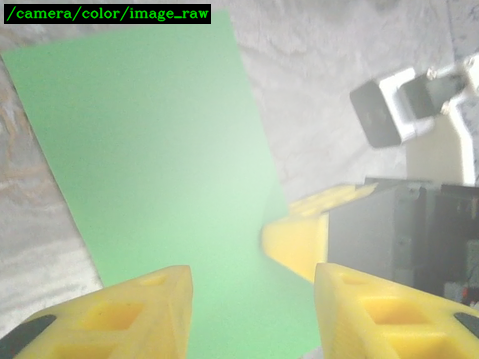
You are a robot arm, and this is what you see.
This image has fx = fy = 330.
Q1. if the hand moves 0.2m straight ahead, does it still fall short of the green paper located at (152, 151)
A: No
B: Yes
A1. A

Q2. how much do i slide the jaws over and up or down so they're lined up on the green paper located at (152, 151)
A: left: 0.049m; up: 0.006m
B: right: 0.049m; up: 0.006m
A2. A

